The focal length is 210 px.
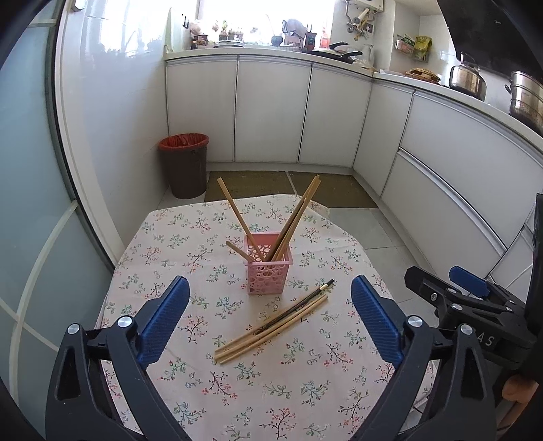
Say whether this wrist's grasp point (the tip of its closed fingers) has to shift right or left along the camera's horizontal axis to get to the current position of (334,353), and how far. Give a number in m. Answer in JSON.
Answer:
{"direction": "right", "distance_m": 0.111}

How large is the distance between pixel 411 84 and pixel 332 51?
2.128 ft

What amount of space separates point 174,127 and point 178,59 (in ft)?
1.361

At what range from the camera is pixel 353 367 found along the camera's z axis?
0.280m

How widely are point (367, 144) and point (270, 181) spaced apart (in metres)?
0.669

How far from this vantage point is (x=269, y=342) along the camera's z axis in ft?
1.043

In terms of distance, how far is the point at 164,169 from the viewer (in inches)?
41.60

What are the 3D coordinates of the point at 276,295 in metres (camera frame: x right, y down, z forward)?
(0.008, 0.146, 0.395)

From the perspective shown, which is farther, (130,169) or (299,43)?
(299,43)

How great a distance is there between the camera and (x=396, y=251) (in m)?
0.891

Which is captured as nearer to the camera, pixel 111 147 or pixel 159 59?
pixel 111 147

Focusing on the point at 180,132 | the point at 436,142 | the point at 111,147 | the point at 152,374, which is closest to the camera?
the point at 152,374

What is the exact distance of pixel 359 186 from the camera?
1.343 metres

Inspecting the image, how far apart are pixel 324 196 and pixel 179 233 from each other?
0.901m

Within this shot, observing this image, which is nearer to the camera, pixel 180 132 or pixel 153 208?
pixel 153 208

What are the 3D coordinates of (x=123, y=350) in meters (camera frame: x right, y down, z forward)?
(-0.055, 0.048, 0.051)

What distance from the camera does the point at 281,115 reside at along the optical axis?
1102 mm

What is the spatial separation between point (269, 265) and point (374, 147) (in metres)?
1.110

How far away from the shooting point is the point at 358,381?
0.258m

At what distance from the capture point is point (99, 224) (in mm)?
349

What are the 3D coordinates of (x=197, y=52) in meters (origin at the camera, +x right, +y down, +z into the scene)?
(-0.388, -0.882, 0.775)

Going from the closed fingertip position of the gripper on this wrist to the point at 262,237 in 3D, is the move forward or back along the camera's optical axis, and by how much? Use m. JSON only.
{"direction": "forward", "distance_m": 0.257}

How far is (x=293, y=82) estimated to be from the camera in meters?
0.974

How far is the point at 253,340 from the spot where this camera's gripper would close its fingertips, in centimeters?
25.0

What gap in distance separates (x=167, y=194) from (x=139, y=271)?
797mm

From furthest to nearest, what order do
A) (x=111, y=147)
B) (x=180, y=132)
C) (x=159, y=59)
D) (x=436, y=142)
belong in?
(x=180, y=132), (x=159, y=59), (x=436, y=142), (x=111, y=147)

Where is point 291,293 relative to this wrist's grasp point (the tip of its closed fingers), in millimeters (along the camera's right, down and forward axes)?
(40, 109, 271)
